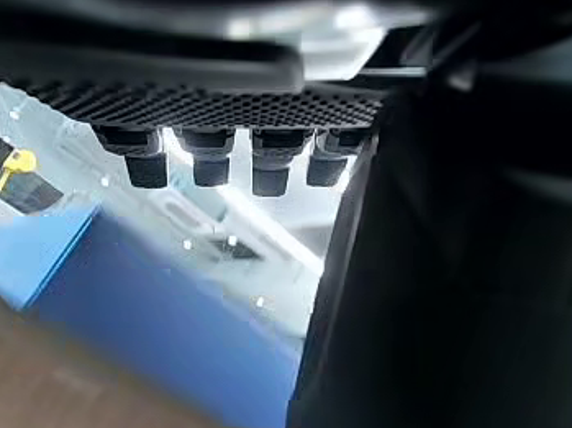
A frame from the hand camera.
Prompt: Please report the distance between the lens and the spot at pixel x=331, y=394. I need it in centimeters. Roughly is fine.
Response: I'd estimate 6 cm.

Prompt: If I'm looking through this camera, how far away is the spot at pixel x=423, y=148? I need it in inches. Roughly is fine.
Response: It's roughly 2 in from the lens.

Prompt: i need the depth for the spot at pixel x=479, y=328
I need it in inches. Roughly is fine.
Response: 2 in, roughly.

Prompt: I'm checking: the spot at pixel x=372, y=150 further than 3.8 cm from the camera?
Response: Yes

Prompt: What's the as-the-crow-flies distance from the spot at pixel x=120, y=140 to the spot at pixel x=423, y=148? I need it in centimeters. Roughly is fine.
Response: My estimate is 8 cm.

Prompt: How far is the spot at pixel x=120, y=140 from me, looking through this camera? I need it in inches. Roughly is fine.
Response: Somewhere near 5 in.

